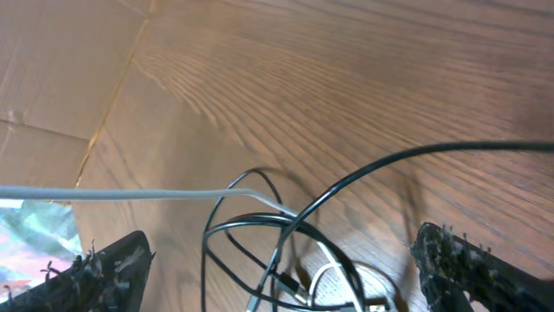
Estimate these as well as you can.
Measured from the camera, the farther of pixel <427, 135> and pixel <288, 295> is pixel <288, 295>.
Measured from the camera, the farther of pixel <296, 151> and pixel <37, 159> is pixel <37, 159>.
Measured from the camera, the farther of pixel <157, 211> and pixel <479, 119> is pixel <157, 211>.
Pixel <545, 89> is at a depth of 19.3 cm.
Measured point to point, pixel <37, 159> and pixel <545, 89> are 99.2 cm apart.
